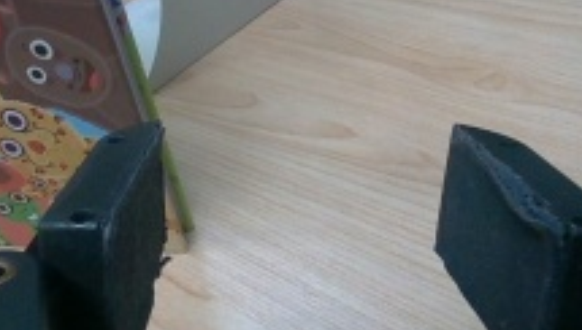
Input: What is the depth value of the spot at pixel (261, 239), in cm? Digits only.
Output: 21.5
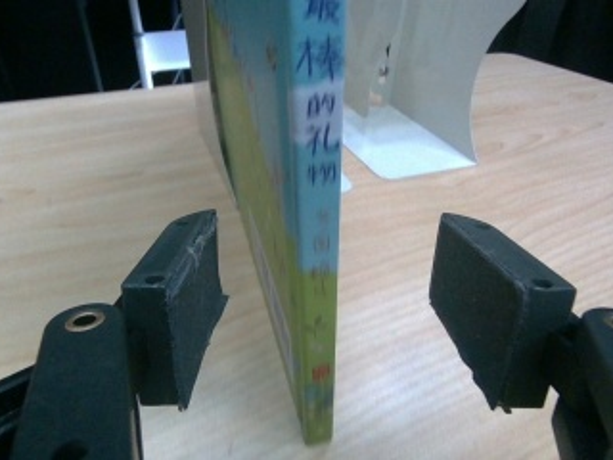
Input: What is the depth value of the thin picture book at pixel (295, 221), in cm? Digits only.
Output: 8.6
